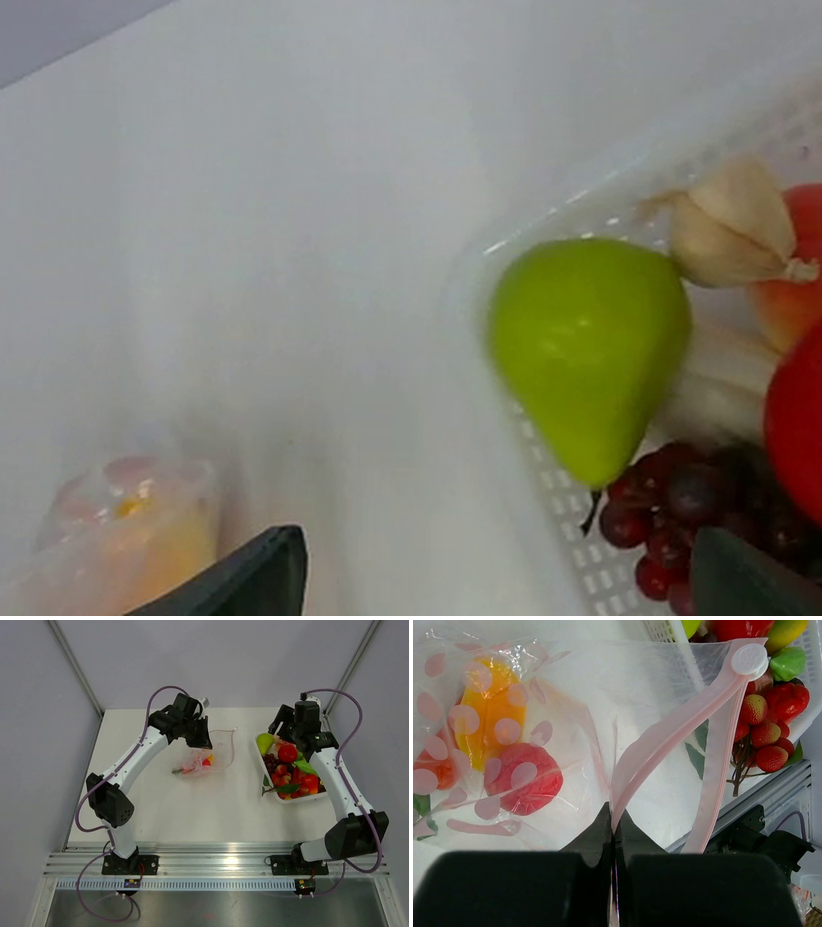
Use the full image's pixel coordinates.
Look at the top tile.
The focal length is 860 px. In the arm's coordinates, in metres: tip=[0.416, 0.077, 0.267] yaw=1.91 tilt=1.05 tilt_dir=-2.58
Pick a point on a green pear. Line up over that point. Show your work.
Green pear: at (589, 344)
Where the gripper would land: (674, 552)
Error right in the picture ≈ -0.017 m
Error up in the picture ≈ 0.069 m
Picture right, in the arm's axes = (cos(yaw), sin(yaw)) = (cos(1.91), sin(1.91)) = (-0.333, 0.943)
Picture up, in the arm's axes = (-sin(yaw), cos(yaw)) = (-0.943, -0.333)
Move = error right · picture right + error up · picture up = -0.017 · (-0.333, 0.943) + 0.069 · (-0.943, -0.333) = (-0.059, -0.039) m
Goal = tip + move = (0.416, 0.077) + (-0.059, -0.039) = (0.357, 0.038) m
Distance to move = √((-0.059)² + (-0.039)²) = 0.071 m
Lined up before the move (within 0.02 m)? 0.071 ≥ 0.02, so no
